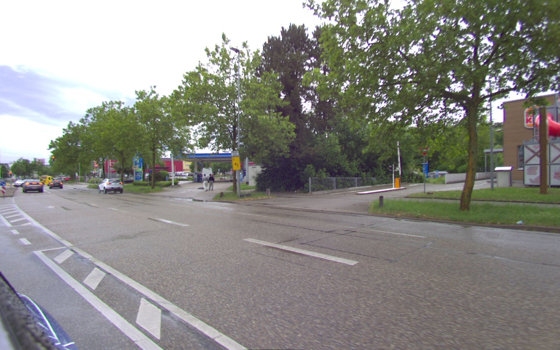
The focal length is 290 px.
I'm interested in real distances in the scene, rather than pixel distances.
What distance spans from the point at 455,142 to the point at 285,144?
1217cm

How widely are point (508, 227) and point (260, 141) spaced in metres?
16.0

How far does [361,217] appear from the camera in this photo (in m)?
11.5

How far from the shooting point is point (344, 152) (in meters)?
26.3

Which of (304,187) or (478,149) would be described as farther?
(304,187)

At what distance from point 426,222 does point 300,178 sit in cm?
1450

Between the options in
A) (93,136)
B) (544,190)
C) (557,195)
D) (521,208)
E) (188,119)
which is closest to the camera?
(521,208)

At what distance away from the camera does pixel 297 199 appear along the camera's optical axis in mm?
19534

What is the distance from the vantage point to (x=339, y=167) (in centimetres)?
2508

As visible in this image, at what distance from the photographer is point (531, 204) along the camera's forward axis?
10857 mm

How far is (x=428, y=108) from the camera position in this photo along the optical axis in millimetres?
13946

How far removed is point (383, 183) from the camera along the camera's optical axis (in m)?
29.2

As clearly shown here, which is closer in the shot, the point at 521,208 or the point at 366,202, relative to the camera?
the point at 521,208

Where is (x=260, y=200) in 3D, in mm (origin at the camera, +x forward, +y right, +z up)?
(19721, -1055, -1767)

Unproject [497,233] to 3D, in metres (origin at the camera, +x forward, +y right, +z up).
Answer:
(7.84, 5.98, -1.56)

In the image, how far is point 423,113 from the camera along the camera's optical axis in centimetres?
1538

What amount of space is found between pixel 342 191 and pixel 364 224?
15405 mm

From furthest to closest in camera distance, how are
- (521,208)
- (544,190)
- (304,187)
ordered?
(304,187), (544,190), (521,208)

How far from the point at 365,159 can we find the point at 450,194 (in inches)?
550

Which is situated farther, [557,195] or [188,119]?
[188,119]

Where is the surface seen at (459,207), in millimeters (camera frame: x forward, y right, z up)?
(11695, 7403, -1323)

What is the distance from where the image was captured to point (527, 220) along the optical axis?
9.13m

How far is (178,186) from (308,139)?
23661 mm
